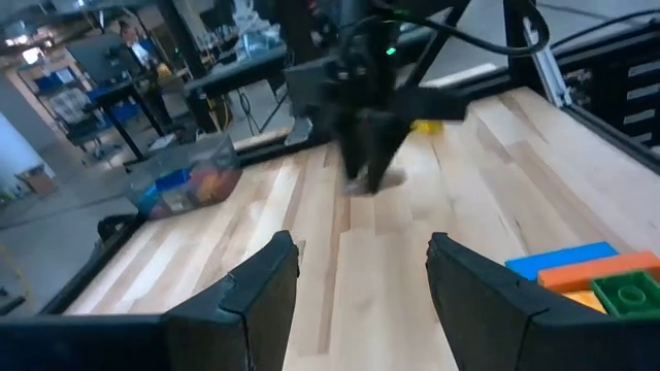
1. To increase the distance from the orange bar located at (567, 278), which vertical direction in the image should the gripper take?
up
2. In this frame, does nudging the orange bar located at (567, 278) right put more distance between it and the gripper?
yes
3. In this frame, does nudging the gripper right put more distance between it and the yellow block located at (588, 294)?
no
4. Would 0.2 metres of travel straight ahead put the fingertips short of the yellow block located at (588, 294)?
no
